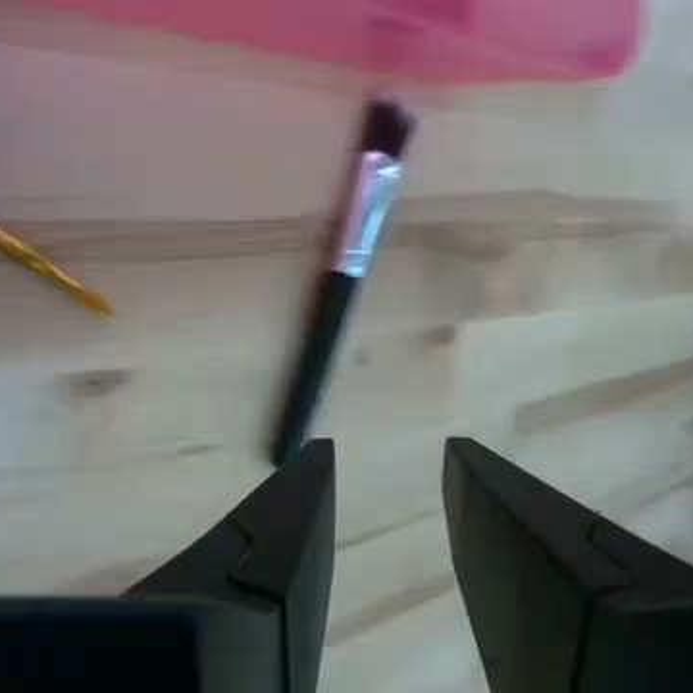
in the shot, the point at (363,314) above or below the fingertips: above
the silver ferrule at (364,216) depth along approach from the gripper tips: 13.4 centimetres
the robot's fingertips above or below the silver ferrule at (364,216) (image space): below
